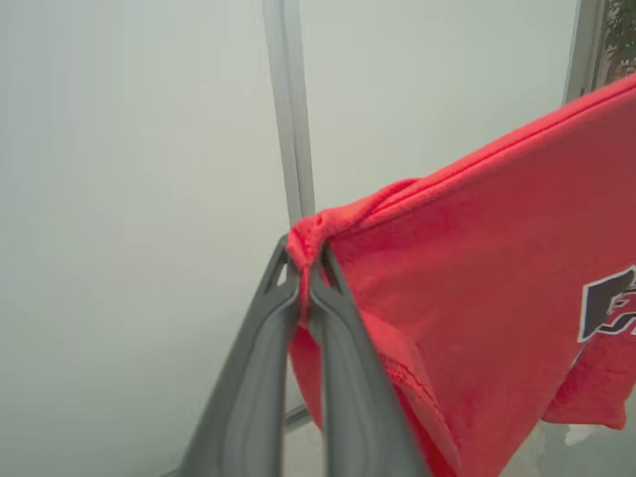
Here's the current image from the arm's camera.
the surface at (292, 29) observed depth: 527 millimeters
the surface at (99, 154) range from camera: 440 millimeters
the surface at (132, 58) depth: 428 millimeters
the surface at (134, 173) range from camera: 473 millimeters
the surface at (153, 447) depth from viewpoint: 634 millimeters
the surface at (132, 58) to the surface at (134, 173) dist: 164 millimeters
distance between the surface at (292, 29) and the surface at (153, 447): 842 millimeters
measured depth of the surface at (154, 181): 492 millimeters
